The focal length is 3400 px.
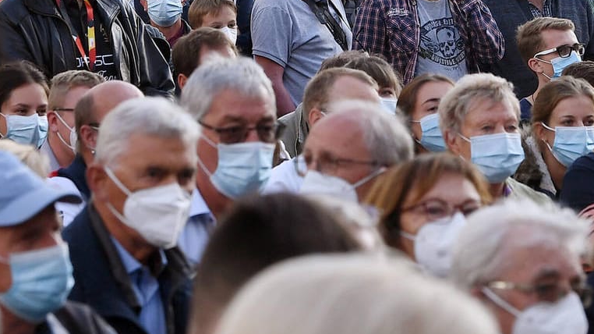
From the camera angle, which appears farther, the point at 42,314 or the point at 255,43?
the point at 255,43

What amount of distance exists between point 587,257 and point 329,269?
6.38 metres

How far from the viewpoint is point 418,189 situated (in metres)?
10.7

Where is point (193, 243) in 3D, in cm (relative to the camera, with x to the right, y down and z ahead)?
(-37, 27, 1214)

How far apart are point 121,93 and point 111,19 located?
2716 millimetres

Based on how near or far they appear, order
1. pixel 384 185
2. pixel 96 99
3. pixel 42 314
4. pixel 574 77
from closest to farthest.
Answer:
pixel 42 314
pixel 384 185
pixel 96 99
pixel 574 77

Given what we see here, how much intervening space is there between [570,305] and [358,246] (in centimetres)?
196

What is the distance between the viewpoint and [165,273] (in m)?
11.0

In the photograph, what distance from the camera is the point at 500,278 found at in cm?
907

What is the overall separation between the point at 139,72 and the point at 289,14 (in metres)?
2.05

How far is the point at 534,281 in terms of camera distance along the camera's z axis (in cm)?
910

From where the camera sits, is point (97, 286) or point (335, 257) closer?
point (335, 257)

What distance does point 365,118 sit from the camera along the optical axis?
39.0ft

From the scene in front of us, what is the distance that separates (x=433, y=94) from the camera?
15.5 meters

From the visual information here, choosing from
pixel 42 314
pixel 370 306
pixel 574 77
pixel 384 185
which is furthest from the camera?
pixel 574 77

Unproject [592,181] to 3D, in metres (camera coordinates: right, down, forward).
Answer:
(1.21, 0.06, 13.96)

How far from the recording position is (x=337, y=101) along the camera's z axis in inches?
572

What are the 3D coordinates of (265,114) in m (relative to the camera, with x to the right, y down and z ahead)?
(-0.12, -0.20, 13.00)

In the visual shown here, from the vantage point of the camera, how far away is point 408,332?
4.85 m

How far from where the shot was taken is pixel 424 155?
10880mm

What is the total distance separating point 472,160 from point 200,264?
6.77 m

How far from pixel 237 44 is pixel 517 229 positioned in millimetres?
12598

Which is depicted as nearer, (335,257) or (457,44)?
(335,257)
